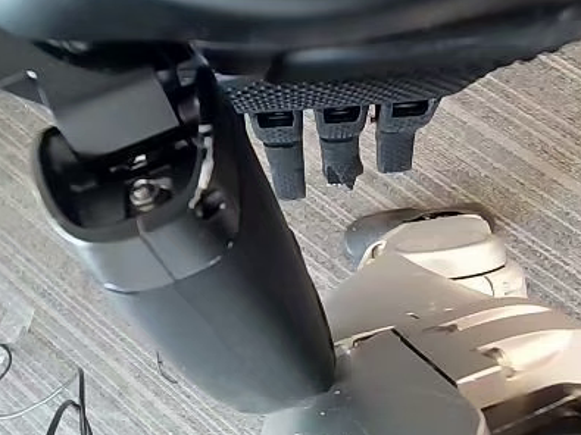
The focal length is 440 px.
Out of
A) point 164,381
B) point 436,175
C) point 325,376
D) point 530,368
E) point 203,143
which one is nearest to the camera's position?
point 203,143

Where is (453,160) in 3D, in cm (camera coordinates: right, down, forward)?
(20.8, -7.2, 57.0)

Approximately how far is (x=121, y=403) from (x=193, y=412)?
4.61 inches

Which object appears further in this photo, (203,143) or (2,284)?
(2,284)

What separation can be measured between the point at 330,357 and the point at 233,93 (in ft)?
0.244

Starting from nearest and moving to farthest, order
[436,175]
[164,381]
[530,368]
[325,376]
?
[325,376] < [530,368] < [436,175] < [164,381]

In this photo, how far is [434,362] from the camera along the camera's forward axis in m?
0.171

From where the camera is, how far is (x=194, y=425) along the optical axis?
0.630m

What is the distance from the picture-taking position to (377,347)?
0.187 m

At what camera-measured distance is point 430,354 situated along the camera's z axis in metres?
0.174

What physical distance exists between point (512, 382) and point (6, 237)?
731mm

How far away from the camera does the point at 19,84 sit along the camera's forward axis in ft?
0.213

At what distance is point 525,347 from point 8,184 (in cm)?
72.5

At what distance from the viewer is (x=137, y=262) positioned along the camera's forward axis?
70 mm

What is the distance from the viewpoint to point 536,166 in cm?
55.2

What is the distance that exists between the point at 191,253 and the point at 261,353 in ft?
0.114

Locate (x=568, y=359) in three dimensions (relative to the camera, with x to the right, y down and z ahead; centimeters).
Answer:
(11.0, 5.6, 17.7)

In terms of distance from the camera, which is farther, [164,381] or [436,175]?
[164,381]

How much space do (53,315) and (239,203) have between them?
0.710 meters

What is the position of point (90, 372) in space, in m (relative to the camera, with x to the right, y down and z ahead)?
(-0.305, 0.237, 0.662)

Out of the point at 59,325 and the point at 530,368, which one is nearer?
the point at 530,368

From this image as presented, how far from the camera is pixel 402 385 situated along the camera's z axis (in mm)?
159

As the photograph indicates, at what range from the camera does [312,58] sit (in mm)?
64
